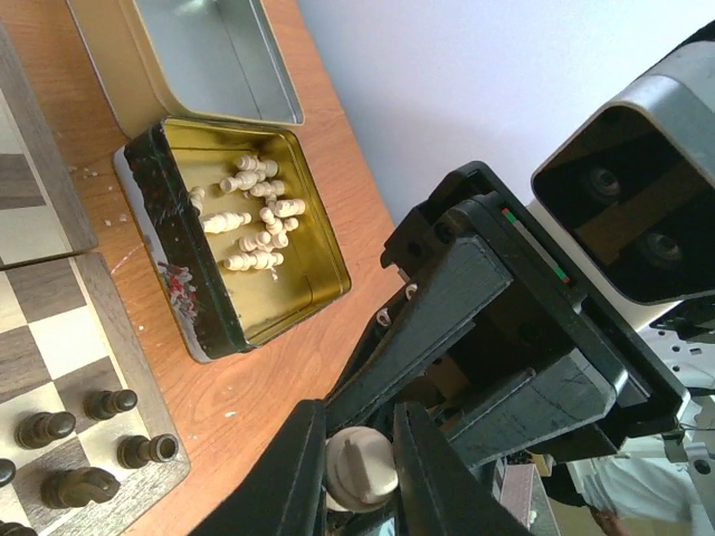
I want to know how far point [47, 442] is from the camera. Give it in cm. 19.6 cm
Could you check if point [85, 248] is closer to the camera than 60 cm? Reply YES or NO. YES
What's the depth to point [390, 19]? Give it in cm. 68.8 cm
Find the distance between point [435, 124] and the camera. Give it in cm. 72.4 cm
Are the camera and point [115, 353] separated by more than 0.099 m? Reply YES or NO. YES
